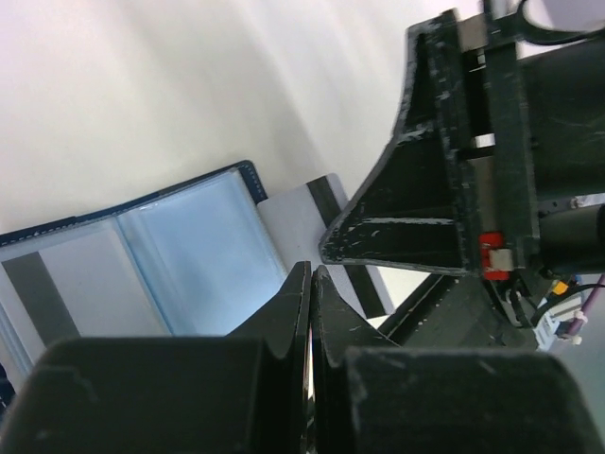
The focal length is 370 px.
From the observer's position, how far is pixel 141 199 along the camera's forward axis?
187 mm

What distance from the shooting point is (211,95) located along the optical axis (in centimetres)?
21.6

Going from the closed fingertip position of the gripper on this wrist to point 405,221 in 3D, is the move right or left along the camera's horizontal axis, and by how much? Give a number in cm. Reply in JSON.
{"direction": "right", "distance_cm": 4.4}

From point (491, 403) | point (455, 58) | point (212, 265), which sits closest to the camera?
point (491, 403)

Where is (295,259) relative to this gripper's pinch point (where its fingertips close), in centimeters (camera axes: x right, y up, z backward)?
(-0.8, 0.1, -6.3)

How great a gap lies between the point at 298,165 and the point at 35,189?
0.464 feet

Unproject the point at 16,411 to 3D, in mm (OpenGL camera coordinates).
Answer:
(-25, -16, -31)

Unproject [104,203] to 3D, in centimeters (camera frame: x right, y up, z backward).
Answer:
(-9.9, 1.2, -17.9)

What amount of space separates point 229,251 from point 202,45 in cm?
12.3

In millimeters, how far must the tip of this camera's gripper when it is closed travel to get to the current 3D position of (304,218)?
62

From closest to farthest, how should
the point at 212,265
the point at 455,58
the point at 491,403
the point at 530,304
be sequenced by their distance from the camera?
the point at 491,403 → the point at 455,58 → the point at 212,265 → the point at 530,304

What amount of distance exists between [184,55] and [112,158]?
7.5cm

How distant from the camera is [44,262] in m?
0.15

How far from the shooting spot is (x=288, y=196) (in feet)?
0.68

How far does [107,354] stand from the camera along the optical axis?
0.03 meters

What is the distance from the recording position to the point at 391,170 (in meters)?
0.17

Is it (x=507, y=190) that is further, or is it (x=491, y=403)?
(x=507, y=190)

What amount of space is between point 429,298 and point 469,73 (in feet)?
0.65

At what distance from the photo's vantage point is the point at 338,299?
105 millimetres

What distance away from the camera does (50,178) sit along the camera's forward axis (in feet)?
0.55

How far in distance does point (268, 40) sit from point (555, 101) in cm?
18.1

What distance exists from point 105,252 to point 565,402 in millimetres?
179

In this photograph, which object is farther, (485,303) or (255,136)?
(485,303)

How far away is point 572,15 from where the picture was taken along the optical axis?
499mm

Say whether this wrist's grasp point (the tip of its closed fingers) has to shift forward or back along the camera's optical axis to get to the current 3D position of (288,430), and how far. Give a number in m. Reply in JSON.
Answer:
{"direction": "back", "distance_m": 0.083}

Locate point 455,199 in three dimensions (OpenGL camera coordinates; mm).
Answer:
(58, 11, -144)

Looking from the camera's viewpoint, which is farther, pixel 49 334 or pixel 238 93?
pixel 238 93
